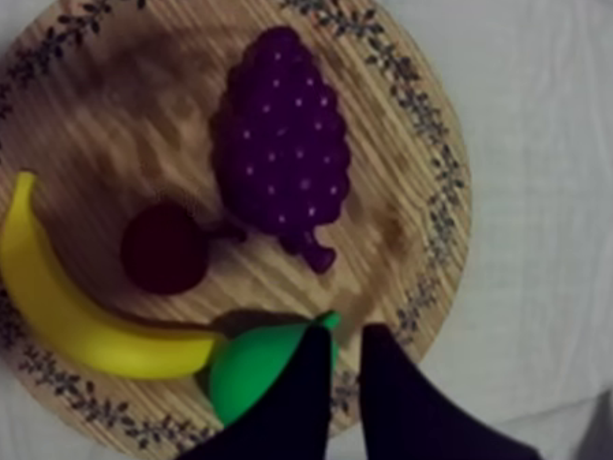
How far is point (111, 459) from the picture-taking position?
313mm

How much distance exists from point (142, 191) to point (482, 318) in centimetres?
25.2

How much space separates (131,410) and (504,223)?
0.286 metres

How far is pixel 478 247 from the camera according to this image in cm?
36.2

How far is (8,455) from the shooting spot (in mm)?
294

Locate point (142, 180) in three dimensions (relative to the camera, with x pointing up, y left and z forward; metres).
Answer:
(0.029, 0.097, 0.302)

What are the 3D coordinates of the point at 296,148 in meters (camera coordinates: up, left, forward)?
(0.042, 0.005, 0.271)

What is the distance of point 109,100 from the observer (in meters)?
0.291

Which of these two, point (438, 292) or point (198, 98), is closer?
point (198, 98)

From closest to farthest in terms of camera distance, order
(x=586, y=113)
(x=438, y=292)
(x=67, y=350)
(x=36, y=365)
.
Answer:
1. (x=67, y=350)
2. (x=36, y=365)
3. (x=438, y=292)
4. (x=586, y=113)

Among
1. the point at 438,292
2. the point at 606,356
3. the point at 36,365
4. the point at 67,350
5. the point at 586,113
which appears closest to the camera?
the point at 67,350

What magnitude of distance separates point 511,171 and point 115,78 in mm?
277

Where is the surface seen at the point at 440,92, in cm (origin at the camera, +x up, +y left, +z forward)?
(9.0, -8.7, 32.9)

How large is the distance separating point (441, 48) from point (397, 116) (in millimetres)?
64

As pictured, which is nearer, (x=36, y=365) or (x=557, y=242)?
(x=36, y=365)

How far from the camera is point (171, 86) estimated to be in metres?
0.299

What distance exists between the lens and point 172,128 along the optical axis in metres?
0.303

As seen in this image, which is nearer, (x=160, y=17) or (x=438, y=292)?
(x=160, y=17)

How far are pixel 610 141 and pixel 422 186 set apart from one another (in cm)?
19.4

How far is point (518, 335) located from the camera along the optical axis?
38.0 centimetres

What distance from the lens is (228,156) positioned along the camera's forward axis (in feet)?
0.902

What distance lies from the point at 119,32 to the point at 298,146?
0.130m

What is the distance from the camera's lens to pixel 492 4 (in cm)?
34.8
